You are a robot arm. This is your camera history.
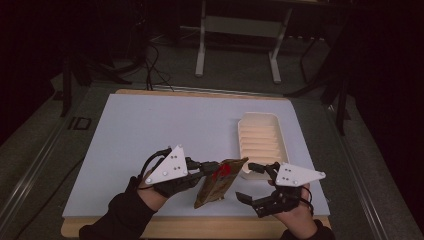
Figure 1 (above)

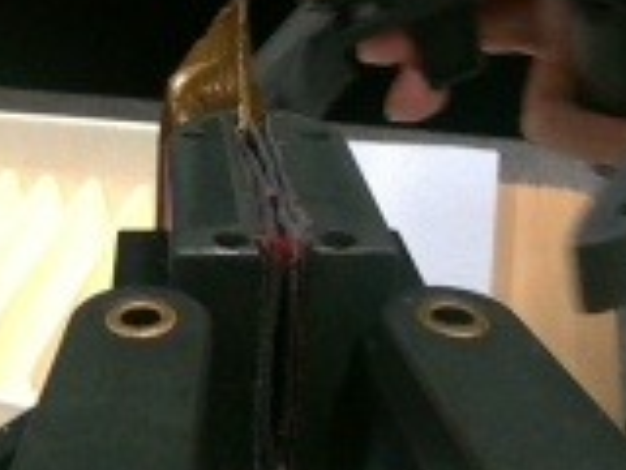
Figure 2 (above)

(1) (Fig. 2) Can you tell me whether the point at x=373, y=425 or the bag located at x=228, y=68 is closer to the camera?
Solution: The point at x=373, y=425
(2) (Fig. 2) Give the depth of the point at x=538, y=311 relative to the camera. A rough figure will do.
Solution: 46 centimetres
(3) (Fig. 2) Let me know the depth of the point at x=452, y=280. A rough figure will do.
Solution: 45 centimetres
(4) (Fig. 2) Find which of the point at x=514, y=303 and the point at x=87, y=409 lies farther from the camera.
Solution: The point at x=514, y=303
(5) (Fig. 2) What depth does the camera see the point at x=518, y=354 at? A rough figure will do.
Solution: 7 centimetres
